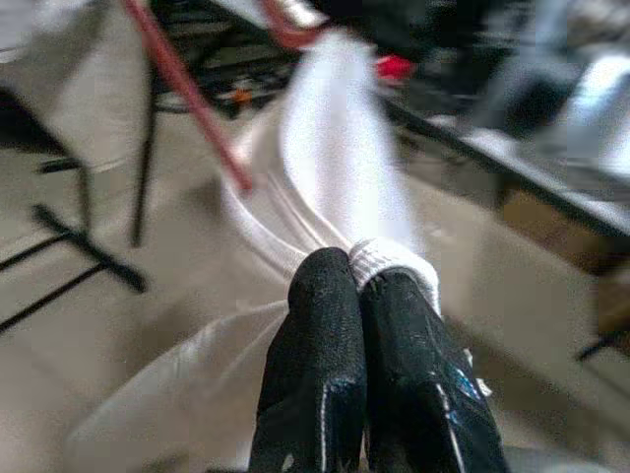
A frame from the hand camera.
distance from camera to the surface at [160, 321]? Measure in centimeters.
Estimated at 86.3 cm.

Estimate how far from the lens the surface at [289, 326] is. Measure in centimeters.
Maybe 7.1 cm.

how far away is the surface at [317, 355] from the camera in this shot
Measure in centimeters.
Maybe 6.0 cm.

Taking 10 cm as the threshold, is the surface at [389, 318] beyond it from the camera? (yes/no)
no

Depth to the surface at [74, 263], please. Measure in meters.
Close to 0.868 m.

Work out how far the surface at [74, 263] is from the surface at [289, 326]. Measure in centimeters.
I'd say 95.7 cm.

